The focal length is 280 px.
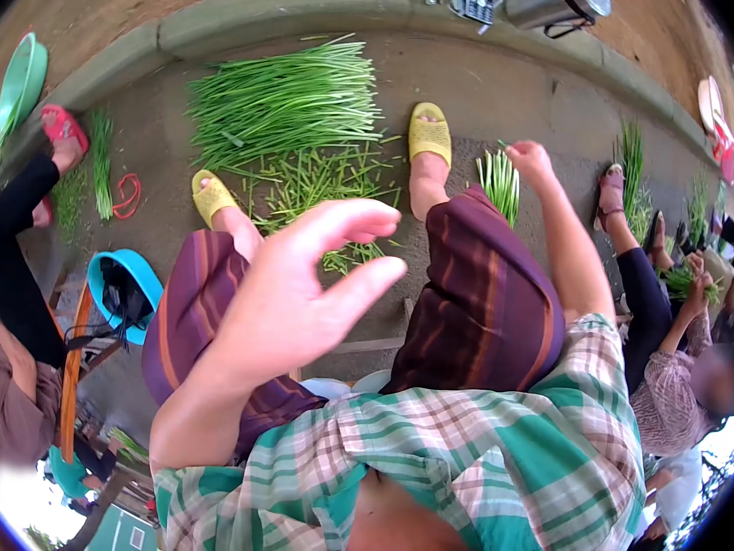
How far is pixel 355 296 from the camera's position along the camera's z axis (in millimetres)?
168

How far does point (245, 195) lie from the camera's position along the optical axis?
60.0 cm

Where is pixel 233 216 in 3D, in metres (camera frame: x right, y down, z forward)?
(-0.296, -0.129, 0.567)

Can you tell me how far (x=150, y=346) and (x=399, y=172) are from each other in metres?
0.575

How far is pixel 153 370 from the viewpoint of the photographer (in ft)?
0.715

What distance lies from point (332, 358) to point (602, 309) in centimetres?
74.1

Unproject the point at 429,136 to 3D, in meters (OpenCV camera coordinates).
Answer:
(0.135, -0.291, 0.534)

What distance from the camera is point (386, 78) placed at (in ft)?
1.658

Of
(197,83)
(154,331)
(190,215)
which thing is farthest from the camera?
(190,215)

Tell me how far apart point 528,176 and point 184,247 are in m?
0.547

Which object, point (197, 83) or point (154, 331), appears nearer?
point (154, 331)

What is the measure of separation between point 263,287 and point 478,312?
198 millimetres

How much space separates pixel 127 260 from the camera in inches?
22.51

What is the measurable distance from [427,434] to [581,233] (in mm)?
329

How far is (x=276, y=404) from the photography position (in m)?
0.324

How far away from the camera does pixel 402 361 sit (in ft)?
1.295

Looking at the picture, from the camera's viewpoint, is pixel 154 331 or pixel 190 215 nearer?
pixel 154 331

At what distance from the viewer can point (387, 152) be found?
58.1 centimetres

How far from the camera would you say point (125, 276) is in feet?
2.031

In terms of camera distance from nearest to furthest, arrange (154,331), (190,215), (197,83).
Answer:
(154,331) < (197,83) < (190,215)

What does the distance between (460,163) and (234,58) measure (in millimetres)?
585

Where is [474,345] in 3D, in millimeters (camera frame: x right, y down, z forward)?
(105, 68, 255)
